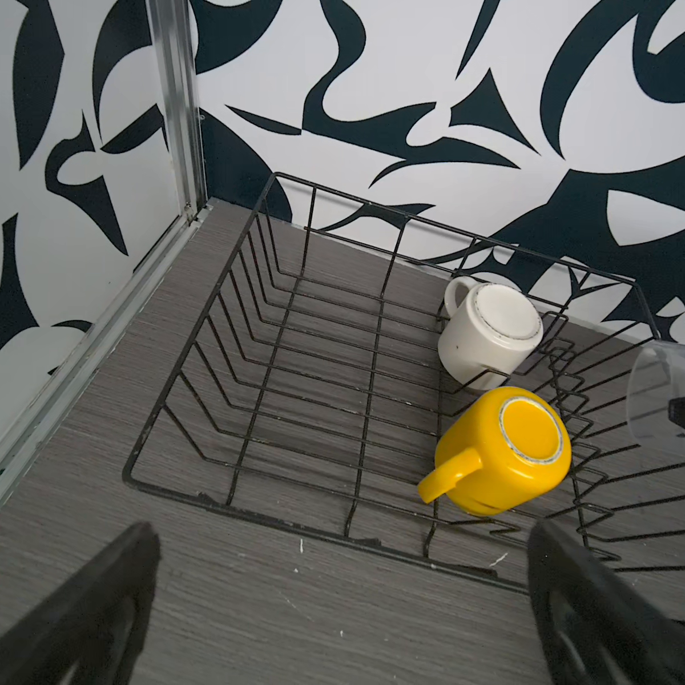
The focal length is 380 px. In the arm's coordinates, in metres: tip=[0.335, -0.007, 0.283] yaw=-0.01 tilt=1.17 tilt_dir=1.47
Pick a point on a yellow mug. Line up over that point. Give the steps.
Yellow mug: at (504, 450)
Spot straight below the gripper: (269, 627)
Gap right in the picture ≈ 0.152 m
Gap up in the picture ≈ 0.092 m
Picture right, in the arm's axes = (cos(yaw), sin(yaw)) = (cos(-0.01), sin(-0.01)) = (1.000, -0.010)
Picture up, in the arm's axes = (-sin(yaw), cos(yaw)) = (0.010, 1.000)
Move = gap right × picture right + gap up × picture up = 0.152 × (1.000, -0.010) + 0.092 × (0.010, 1.000) = (0.153, 0.090) m
Goal = tip + move = (0.335, -0.007) + (0.153, 0.090) = (0.488, 0.083) m
Length of the move = √(0.153² + 0.090²) = 0.178 m
Lined up already (within 0.02 m)? 0.178 ≥ 0.02, so no
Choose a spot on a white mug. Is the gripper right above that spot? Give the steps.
White mug: at (493, 331)
Spot straight below the gripper: (269, 627)
Gap right in the picture ≈ 0.184 m
Gap up in the picture ≈ 0.210 m
Picture right, in the arm's axes = (cos(yaw), sin(yaw)) = (cos(-0.01), sin(-0.01)) = (1.000, -0.010)
Picture up, in the arm's axes = (-sin(yaw), cos(yaw)) = (0.010, 1.000)
Move = gap right × picture right + gap up × picture up = 0.184 × (1.000, -0.010) + 0.210 × (0.010, 1.000) = (0.186, 0.208) m
Goal = tip + move = (0.335, -0.007) + (0.186, 0.208) = (0.521, 0.201) m
Length of the move = √(0.186² + 0.208²) = 0.279 m
Lined up (within 0.02 m)? 0.279 ≥ 0.02, so no
